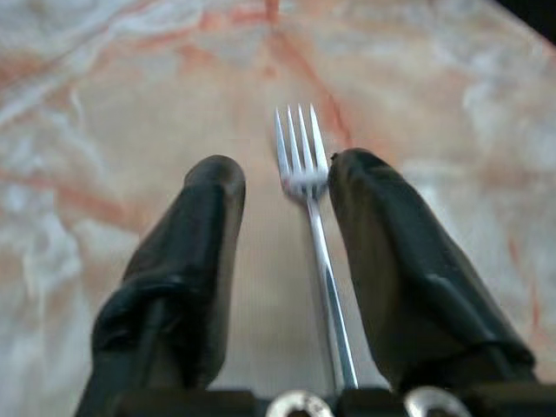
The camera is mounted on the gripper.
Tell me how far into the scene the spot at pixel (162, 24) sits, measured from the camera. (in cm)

34.9 centimetres

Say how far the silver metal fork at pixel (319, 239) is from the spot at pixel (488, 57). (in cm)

19.4 centimetres

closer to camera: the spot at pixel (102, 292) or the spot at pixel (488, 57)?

the spot at pixel (102, 292)

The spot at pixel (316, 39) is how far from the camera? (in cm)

28.7 centimetres

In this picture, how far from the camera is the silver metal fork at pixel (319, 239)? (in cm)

15.4 centimetres

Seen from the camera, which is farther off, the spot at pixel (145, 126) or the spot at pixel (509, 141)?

the spot at pixel (145, 126)

